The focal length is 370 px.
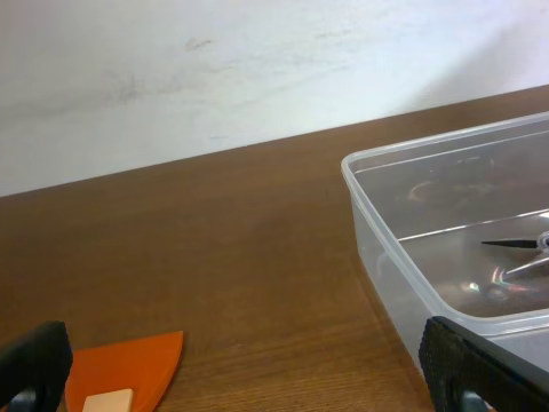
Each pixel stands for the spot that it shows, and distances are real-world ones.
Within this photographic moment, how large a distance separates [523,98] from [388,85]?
0.209m

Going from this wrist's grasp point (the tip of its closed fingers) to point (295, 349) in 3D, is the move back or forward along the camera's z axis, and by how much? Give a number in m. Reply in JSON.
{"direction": "forward", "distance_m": 0.190}

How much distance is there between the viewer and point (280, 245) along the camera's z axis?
1.277 ft

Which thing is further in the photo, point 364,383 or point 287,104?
point 287,104

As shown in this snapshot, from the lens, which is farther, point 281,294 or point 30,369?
point 281,294

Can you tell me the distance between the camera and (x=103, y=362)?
0.949 feet

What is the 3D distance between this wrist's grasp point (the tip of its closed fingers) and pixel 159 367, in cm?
21.9

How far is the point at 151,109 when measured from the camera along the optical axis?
1.855 ft

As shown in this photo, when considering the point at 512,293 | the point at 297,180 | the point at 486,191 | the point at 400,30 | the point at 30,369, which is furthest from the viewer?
the point at 400,30

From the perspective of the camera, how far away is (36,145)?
569 millimetres

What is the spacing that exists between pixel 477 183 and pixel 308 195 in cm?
18.4

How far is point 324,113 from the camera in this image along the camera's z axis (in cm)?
60.7

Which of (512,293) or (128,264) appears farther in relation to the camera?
(128,264)

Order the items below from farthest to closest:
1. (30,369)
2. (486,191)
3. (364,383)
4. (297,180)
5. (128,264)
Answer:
(297,180) > (128,264) > (486,191) > (364,383) > (30,369)

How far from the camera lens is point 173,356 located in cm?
28.5

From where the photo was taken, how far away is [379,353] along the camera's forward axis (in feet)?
0.896

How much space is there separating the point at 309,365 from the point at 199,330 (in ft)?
0.322

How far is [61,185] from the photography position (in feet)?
1.972

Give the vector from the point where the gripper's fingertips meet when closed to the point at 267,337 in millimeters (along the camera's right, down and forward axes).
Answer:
(1, 71, 202)

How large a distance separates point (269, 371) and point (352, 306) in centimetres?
8.7

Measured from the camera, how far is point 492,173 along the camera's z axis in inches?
13.32

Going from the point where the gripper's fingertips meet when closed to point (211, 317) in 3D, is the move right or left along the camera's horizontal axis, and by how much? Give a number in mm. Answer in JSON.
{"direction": "left", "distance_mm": 48}

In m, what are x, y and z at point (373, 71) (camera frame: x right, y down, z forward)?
(0.151, -0.207, 0.583)

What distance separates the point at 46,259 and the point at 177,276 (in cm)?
19.1

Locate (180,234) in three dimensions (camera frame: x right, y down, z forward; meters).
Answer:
(-0.113, 0.033, 0.435)

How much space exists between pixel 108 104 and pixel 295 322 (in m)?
0.446

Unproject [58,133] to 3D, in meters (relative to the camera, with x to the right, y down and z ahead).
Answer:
(-0.343, -0.115, 0.565)
